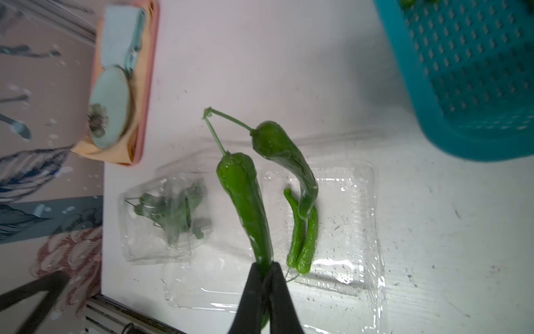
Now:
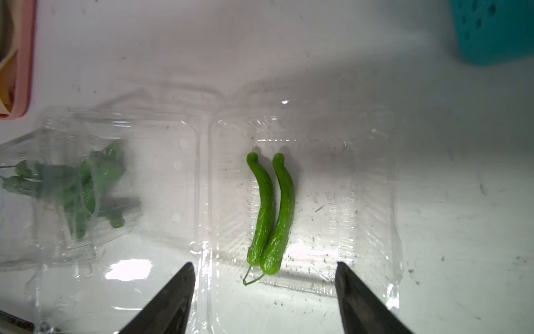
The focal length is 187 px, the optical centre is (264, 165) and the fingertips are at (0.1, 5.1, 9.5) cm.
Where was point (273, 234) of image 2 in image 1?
[304, 245]
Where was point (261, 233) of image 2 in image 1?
[295, 244]
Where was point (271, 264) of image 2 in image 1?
[303, 266]
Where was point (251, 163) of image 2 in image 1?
[286, 195]
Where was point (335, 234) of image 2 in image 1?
[350, 246]
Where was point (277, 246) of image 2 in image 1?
[307, 253]
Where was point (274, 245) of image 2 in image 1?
[305, 252]
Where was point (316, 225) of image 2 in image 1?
[335, 239]
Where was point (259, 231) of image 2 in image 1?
[294, 242]
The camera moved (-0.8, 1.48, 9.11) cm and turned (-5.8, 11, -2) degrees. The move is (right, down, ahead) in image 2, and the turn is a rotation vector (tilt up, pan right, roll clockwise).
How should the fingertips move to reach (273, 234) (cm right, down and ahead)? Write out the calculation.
Match in image 1: (304, 245)
Lens distortion: small, but non-square pixels can throw off triangulation
Depth ≈ 17.0 cm
Right of the camera ≈ 0.8 cm
Down from the camera ≈ 5.9 cm
Offset = (right, down, depth) − fingertips = (0.8, 5.9, 17.0) − (0.1, 5.1, 9.5) = (0.7, 0.8, 7.5) cm
Between the fingers? no
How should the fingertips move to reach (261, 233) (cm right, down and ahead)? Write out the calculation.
Match in image 1: (295, 244)
Lens distortion: small, but non-square pixels can throw off triangulation
Depth ≈ 17.2 cm
Right of the camera ≈ -0.3 cm
Down from the camera ≈ 5.9 cm
Offset = (right, down, depth) − fingertips = (-0.3, 5.9, 17.2) − (0.1, 5.1, 9.5) = (-0.4, 0.8, 7.7) cm
Between the fingers? no
